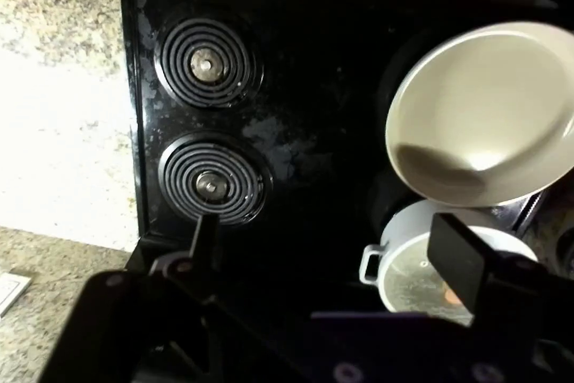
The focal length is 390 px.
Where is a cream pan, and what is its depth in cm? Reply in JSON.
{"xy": [486, 106], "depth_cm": 61.1}
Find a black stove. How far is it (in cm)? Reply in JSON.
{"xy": [316, 132], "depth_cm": 67.7}
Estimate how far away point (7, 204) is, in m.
0.945
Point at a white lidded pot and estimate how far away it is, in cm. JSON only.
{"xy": [401, 233], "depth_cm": 66.9}
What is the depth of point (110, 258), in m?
0.939
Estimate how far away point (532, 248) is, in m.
0.742
